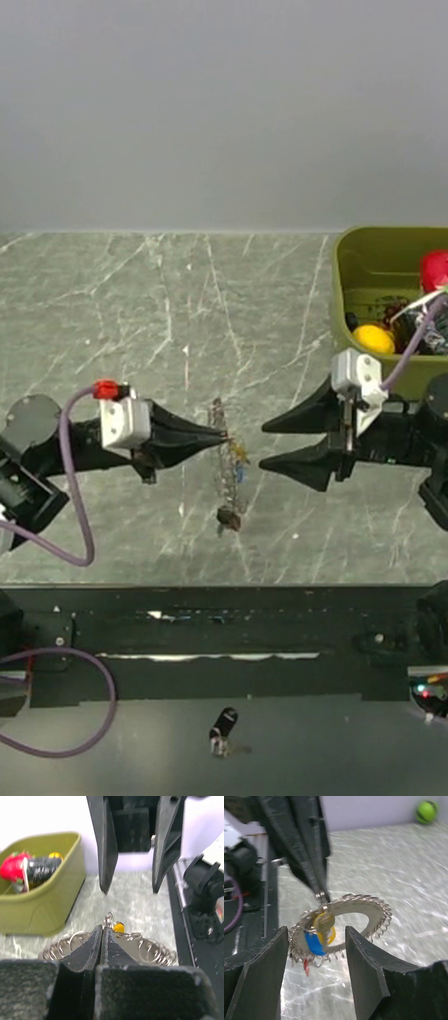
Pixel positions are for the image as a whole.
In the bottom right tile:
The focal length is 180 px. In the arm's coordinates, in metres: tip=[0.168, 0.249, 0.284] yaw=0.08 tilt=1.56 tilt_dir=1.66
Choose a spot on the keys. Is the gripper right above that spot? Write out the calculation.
Keys: at (318, 933)
Going straight down, the gripper lands at: (324, 1004)
Gap right in the image ≈ -0.001 m
Gap up in the image ≈ 0.025 m
Image right, in the arm's axes = (cos(yaw), sin(yaw)) = (cos(0.08), sin(0.08)) = (0.997, 0.080)
Image up, in the arm's axes = (-sin(yaw), cos(yaw)) = (-0.080, 0.997)
Move = gap right × image right + gap up × image up = -0.001 × (0.997, 0.080) + 0.025 × (-0.080, 0.997) = (-0.003, 0.025) m
New position = tip + move = (0.168, 0.249) + (-0.003, 0.025) = (0.165, 0.274) m
Distance to move = √((-0.003)² + 0.025²) = 0.025 m
Lined up (within 0.02 m)? 0.025 ≥ 0.02, so no
